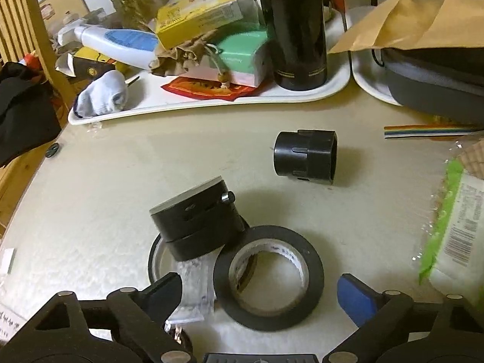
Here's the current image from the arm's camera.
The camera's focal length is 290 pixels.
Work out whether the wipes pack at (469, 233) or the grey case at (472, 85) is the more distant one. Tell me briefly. The grey case is the more distant one.
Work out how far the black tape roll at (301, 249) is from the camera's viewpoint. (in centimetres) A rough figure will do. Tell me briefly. 19cm from the camera.
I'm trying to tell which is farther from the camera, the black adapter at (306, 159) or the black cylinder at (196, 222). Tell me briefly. The black adapter is the farther one.
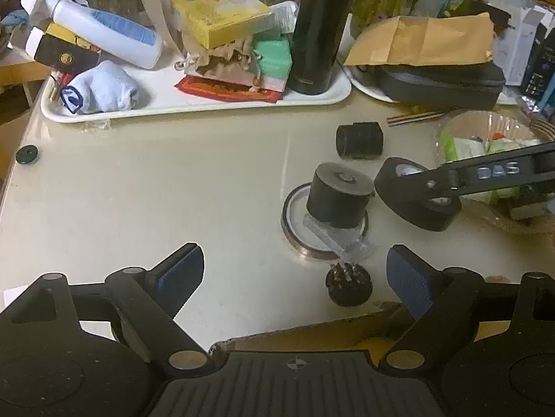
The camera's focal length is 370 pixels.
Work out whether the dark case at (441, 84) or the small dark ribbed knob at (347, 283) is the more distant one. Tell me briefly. The dark case is the more distant one.
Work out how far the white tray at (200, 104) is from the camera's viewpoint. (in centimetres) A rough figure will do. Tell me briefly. 44cm from the camera.
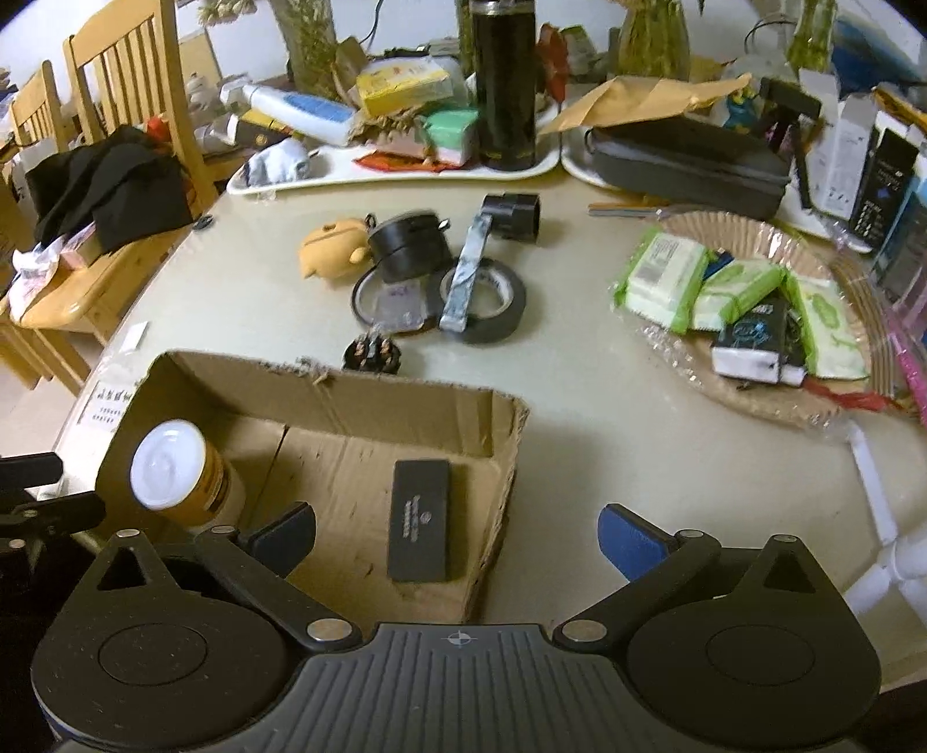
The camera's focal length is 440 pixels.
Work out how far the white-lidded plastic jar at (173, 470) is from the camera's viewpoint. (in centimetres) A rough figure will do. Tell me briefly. 20cm from the camera.
